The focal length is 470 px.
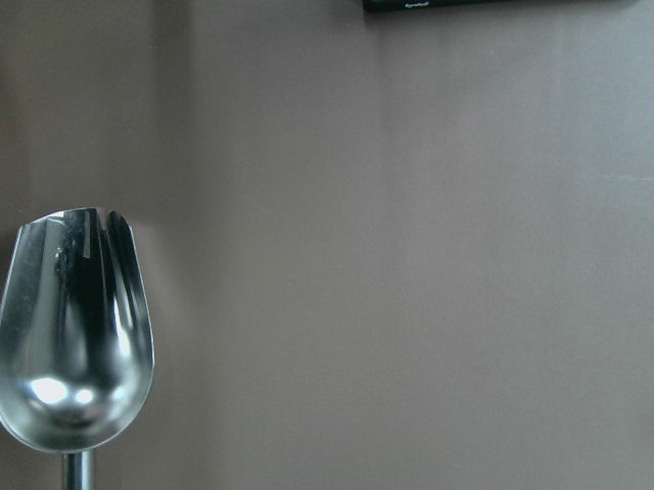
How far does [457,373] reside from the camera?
1.102 ft

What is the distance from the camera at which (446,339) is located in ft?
1.096

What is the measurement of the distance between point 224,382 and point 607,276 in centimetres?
28.2

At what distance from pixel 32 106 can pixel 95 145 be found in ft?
0.154

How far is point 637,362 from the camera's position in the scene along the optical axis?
34.4 centimetres

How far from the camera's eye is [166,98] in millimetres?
312

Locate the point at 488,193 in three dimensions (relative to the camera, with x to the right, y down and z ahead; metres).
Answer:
(0.112, -0.035, 0.330)

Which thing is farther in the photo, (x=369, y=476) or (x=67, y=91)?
(x=369, y=476)

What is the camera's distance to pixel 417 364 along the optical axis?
33.4 cm

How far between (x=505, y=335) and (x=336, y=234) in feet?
0.461

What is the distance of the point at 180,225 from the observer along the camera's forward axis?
1.042ft

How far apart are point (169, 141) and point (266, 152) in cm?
6.4

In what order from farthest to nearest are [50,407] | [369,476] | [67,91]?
1. [369,476]
2. [67,91]
3. [50,407]

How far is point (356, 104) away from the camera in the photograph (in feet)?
1.053

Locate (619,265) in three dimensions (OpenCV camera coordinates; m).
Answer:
(0.210, 0.016, 0.339)

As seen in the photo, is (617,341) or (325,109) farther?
(617,341)

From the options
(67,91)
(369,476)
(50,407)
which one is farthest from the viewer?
(369,476)

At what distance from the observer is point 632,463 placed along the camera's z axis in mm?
349

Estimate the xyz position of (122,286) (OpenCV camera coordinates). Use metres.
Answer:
(-0.131, 0.027, 0.300)

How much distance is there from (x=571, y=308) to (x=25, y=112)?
0.396m

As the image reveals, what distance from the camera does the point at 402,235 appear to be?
328 millimetres

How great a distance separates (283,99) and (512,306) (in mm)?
215

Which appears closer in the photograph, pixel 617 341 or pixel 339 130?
pixel 339 130
